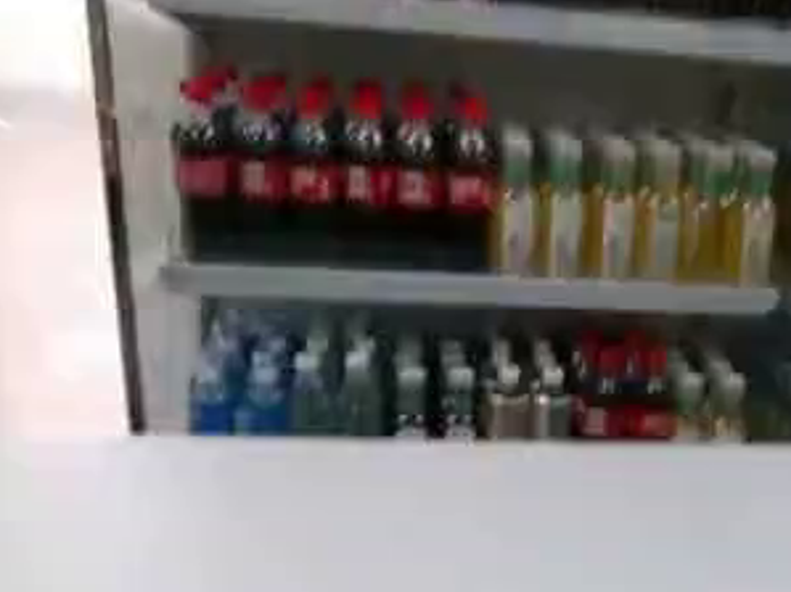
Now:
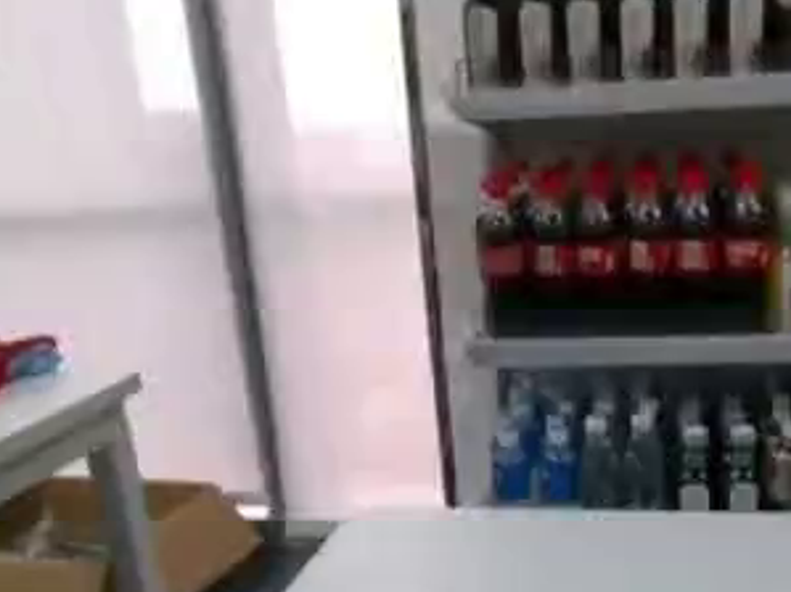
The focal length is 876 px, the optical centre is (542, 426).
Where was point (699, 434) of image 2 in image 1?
[417, 376]
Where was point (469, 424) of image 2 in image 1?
[162, 357]
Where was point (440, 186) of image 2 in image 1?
[126, 83]
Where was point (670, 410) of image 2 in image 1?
[387, 351]
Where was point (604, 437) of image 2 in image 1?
[316, 376]
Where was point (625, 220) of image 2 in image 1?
[344, 144]
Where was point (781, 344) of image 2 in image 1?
[501, 287]
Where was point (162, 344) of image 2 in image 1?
out of view
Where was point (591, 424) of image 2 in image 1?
[302, 361]
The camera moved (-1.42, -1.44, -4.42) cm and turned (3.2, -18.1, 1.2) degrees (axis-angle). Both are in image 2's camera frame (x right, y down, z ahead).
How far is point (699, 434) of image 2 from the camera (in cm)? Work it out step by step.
Same point in image 1: (417, 376)
Lens distortion: small
With the camera's turn undone = (417, 376) rotated by (-3.2, 18.1, -1.2) degrees = (696, 425)
Shift in y = 425 - 434 = -9 px, too small to triangulate
Depth by eye: about 134.0 cm
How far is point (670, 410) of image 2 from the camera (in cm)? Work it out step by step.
Same point in image 1: (387, 351)
Lens distortion: small
With the camera's turn undone = (387, 351) rotated by (-3.2, 18.1, -1.2) degrees = (665, 401)
Shift in y = 401 - 410 = -9 px, too small to triangulate
Depth by eye: about 145.9 cm
